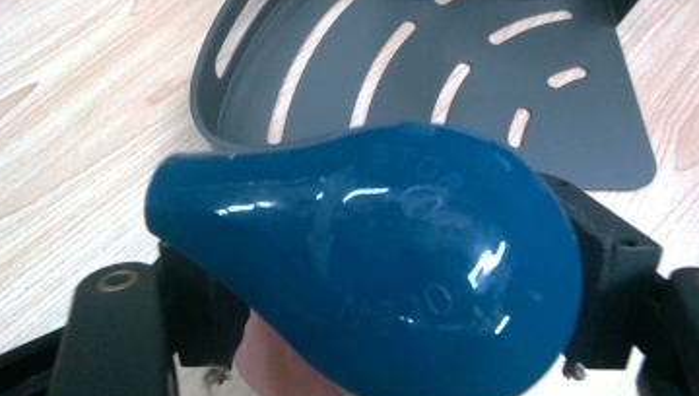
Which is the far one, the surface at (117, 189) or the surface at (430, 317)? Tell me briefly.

The surface at (117, 189), it's more distant.

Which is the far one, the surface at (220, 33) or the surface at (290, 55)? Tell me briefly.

The surface at (290, 55), it's more distant.

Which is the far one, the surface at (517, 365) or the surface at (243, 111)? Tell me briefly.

The surface at (243, 111), it's more distant.

